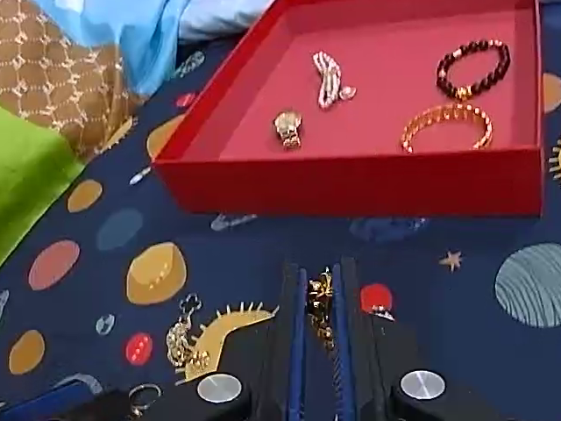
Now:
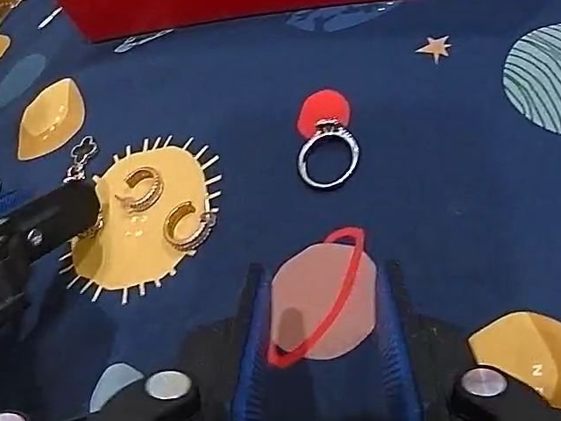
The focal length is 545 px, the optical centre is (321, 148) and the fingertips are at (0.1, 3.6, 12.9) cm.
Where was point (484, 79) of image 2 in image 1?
[482, 285]
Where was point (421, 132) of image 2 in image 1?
[438, 318]
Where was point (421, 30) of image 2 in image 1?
[443, 245]
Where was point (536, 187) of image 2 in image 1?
[508, 358]
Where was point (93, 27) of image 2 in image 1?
[189, 202]
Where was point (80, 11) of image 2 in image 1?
[179, 190]
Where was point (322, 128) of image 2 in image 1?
[375, 312]
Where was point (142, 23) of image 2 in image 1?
[231, 206]
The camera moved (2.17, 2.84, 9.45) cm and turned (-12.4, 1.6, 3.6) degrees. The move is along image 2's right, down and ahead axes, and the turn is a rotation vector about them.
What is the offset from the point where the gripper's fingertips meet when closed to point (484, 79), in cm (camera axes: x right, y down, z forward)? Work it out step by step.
Match in image 1: (482, 285)
Lens distortion: too large to triangulate
Depth by eye ~ 17.1 cm
Right of the camera ~ 5.3 cm
Down from the camera ~ -2.2 cm
Offset = (right, down, depth) - fingertips = (5.3, -2.2, 17.1) - (0.1, 3.6, 12.9) = (5.2, -5.8, 4.2) cm
Between the fingers? no
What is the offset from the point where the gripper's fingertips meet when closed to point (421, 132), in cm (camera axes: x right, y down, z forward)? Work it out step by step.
Match in image 1: (438, 318)
Lens distortion: too large to triangulate
Depth by eye ~ 16.8 cm
Right of the camera = (x - centre x) * depth / focal length = (421 - 321) * 16.8 / 545 = 3.1 cm
Down from the camera = (y - centre y) * depth / focal length = (132 - 148) * 16.8 / 545 = -0.5 cm
Offset = (right, down, depth) - fingertips = (3.1, -0.5, 16.8) - (0.1, 3.6, 12.9) = (3.0, -4.1, 3.9) cm
Between the fingers? no
